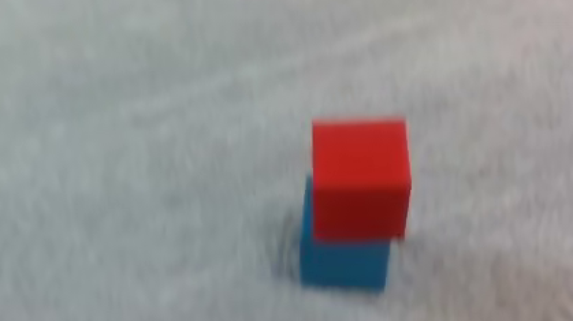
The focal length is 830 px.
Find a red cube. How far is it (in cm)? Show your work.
Pixel: (360, 156)
Endpoints: (361, 121), (362, 241)
Span in pixels = √((362 − 361)² + (241 − 121)²) = 120 px
Physical span ≈ 4.9 cm
Depth = focal length × physical span / span in pixels = 830 × 4.9 / 120 = 33.9 cm
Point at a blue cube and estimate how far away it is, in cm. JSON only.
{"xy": [330, 265], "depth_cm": 37.3}
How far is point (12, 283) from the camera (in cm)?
41.7
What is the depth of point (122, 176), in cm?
45.8
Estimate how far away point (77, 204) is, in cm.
44.9
